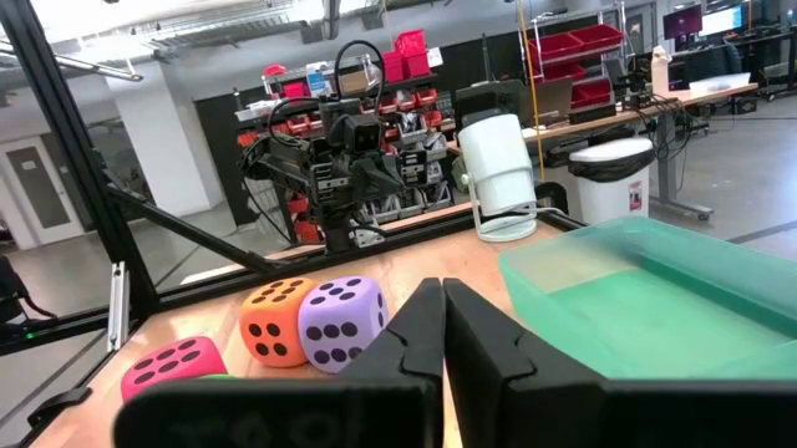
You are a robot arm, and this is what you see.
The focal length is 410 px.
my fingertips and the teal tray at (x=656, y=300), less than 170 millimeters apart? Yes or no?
No.
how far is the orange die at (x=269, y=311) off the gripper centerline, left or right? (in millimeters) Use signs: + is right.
-152
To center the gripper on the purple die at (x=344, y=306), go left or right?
left
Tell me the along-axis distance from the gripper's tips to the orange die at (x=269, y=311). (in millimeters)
281
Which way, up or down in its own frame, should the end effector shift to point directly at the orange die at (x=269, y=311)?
down
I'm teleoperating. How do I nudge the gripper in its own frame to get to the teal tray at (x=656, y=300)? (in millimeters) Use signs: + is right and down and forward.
257, 163, 270
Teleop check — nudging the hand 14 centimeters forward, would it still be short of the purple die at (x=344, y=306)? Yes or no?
Yes.
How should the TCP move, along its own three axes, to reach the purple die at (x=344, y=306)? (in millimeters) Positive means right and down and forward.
-66, 160, 253
